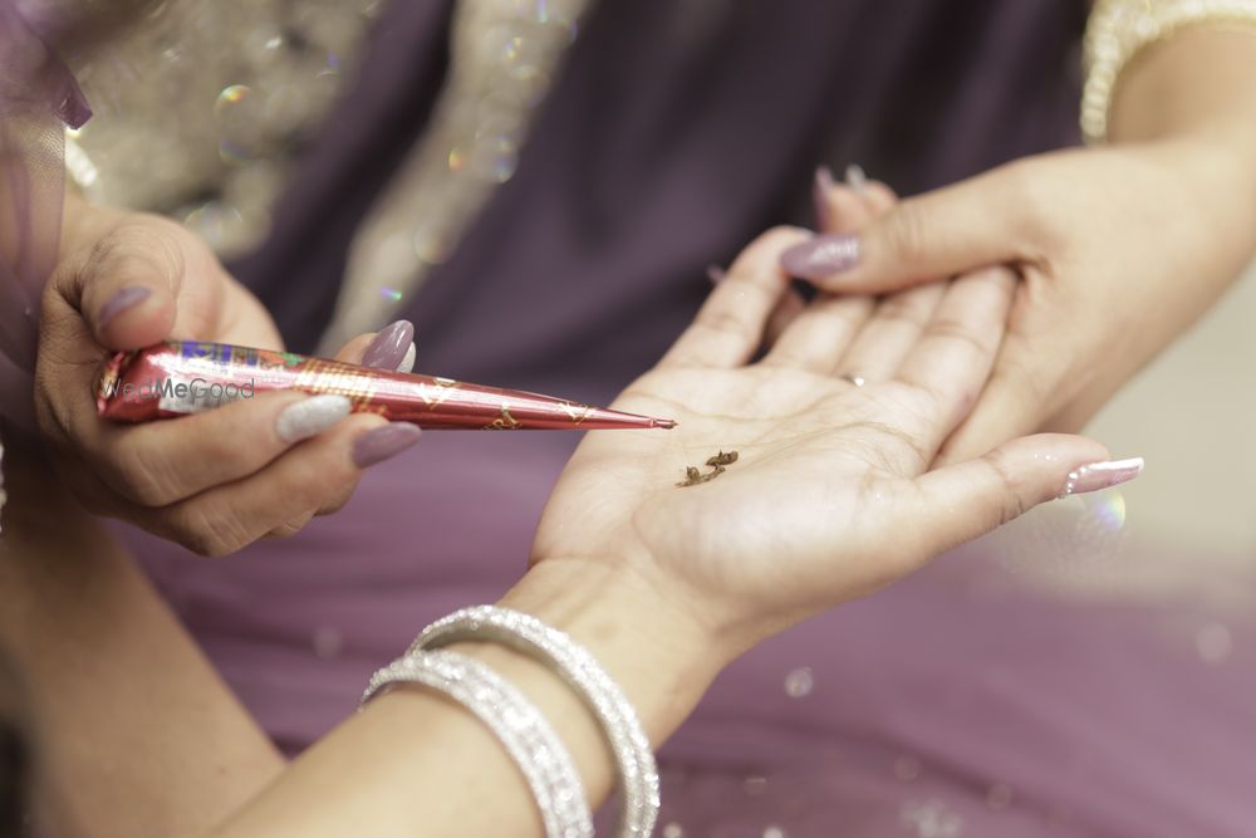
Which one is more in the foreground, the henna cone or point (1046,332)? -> the henna cone
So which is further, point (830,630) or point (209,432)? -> point (830,630)
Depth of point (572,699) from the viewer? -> 35.7 centimetres
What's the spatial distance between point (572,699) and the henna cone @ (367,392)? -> 8.7 centimetres
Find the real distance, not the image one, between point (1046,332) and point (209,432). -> 25.3 centimetres
